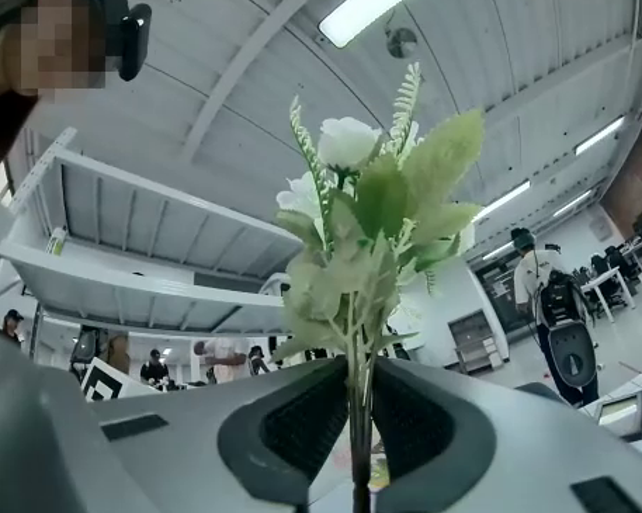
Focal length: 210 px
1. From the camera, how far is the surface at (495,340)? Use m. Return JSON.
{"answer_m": 3.34}
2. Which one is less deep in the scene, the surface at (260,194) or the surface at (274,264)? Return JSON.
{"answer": "surface at (274,264)"}
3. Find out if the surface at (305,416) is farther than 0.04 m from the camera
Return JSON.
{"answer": true}
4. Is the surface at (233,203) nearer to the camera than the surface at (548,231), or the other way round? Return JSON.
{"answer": "surface at (233,203)"}
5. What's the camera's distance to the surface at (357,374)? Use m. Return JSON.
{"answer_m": 0.10}
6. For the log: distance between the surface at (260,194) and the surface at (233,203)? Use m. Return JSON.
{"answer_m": 0.33}
